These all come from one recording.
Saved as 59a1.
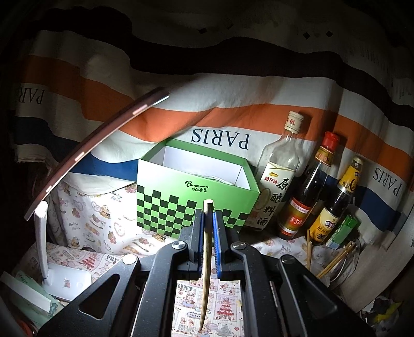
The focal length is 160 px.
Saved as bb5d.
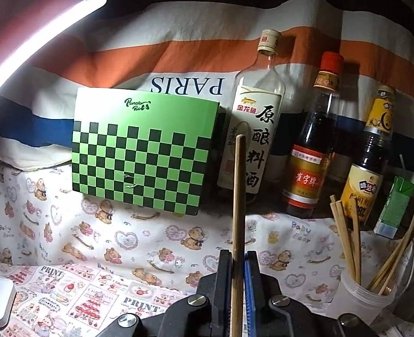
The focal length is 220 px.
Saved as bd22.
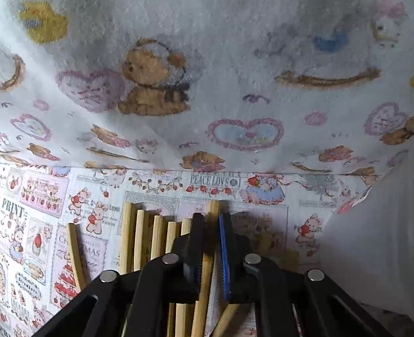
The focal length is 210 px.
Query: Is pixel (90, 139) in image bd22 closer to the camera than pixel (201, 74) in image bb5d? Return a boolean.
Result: true
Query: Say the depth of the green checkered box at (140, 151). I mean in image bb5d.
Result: ~24.4cm
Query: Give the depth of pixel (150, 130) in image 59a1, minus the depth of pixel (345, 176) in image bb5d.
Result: -6.3cm
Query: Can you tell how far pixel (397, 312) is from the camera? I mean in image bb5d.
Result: ~30.4cm
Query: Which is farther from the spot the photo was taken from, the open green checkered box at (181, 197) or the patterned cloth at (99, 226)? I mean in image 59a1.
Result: the patterned cloth
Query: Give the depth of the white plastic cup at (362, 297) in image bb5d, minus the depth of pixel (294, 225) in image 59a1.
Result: -9.6cm
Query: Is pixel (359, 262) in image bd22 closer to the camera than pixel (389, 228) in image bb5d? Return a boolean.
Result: true
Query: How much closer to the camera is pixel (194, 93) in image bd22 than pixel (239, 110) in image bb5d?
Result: 21.0cm
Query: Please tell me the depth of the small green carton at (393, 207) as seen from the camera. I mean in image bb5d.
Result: ~27.2cm
